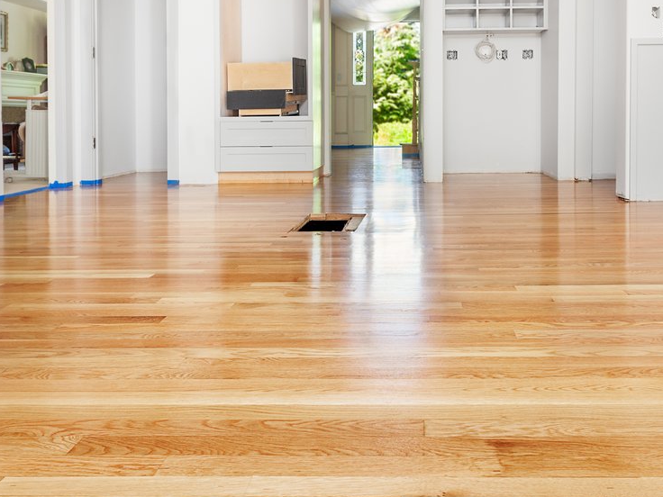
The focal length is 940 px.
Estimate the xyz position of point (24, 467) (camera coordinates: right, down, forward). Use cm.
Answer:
(-45, 32, 144)

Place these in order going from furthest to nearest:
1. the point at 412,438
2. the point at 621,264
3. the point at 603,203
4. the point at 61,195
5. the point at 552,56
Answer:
the point at 552,56
the point at 61,195
the point at 603,203
the point at 621,264
the point at 412,438

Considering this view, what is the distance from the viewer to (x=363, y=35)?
15.7 m

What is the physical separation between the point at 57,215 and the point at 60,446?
404cm

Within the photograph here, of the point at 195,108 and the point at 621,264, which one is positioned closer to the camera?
the point at 621,264

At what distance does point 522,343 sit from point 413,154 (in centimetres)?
1098

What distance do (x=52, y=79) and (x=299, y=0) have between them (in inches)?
92.8

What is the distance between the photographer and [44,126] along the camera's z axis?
27.8ft

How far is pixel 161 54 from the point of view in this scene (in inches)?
373

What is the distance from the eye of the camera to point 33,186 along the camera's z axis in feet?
25.2

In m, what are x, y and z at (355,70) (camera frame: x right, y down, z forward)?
(0.41, -3.00, 15.82)

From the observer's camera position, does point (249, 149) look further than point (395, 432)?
Yes

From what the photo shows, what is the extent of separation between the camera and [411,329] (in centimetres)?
235

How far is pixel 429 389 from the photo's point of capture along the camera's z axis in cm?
180

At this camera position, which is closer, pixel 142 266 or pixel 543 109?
pixel 142 266

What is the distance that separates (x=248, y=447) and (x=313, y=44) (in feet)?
23.0

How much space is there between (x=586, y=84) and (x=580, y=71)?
0.12 m

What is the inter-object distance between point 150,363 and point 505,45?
7260mm

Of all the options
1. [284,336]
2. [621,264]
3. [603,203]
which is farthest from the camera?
[603,203]

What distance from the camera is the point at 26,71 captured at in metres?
11.0

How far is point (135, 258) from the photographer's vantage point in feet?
12.1

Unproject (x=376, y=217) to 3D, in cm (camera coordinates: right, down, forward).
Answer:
(24, -17, 505)

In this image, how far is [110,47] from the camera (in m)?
8.63
